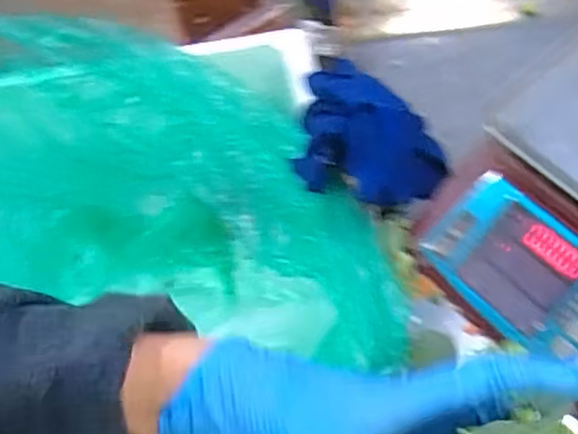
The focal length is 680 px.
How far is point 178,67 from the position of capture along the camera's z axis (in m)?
0.79

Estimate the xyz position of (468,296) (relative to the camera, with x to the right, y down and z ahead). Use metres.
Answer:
(0.167, 0.074, 0.609)

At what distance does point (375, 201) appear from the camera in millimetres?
669

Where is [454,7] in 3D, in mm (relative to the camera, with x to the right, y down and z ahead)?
(214, -271, 852)

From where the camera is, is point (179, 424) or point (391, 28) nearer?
point (179, 424)

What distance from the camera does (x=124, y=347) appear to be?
329mm

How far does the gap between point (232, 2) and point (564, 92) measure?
4.776 ft

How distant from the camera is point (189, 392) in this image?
329 mm

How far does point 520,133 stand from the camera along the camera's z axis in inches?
22.86

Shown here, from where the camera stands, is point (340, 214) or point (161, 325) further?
point (340, 214)

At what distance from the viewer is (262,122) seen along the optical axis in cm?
74.7

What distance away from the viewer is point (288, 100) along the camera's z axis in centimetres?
74.2

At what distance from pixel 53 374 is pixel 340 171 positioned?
39.2 cm

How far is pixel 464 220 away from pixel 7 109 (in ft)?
1.83

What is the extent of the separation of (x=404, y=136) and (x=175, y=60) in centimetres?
28.2

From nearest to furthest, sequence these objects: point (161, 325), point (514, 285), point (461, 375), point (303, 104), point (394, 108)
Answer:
point (461, 375) → point (161, 325) → point (514, 285) → point (394, 108) → point (303, 104)

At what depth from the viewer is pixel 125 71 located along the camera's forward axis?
31.50 inches

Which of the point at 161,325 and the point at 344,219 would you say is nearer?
the point at 161,325

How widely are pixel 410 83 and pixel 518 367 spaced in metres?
0.54

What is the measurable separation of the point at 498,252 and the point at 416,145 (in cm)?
14.8

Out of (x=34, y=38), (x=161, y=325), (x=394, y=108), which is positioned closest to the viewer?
(x=161, y=325)

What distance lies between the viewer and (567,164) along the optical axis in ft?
1.86

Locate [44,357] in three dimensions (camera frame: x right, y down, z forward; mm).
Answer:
(-110, 65, 337)
